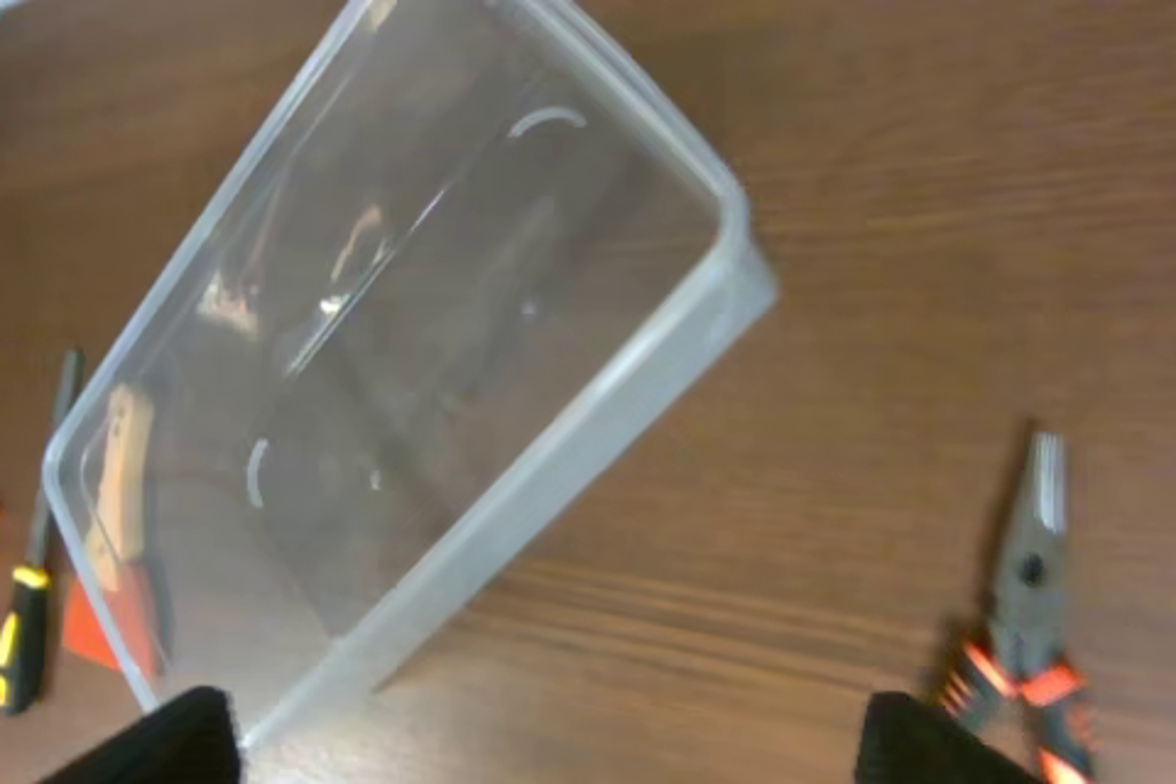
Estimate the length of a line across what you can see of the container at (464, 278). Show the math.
Actual span ≈ 19.7 cm
Opposite edges: (208, 205), (536, 532)
Span in the image = √((536 - 208)² + (532 - 205)²) = 463 px
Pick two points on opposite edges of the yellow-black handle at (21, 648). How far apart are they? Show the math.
Actual span ≈ 10.2 cm
Opposite edges: (11, 714), (34, 567)
Span in the image = √((34 - 11)² + (714 - 567)²) = 149 px
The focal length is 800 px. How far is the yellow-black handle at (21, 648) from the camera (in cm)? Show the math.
Depth = focal length · actual span / span in the image = 800 · 10.2 / 149 = 54.8 cm
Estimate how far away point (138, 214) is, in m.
0.523
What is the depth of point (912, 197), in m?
0.296
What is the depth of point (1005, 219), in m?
0.281
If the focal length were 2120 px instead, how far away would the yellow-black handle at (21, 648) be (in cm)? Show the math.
Depth = focal length · actual span / span in the image = 2120 · 10.2 / 149 = 145.1 cm
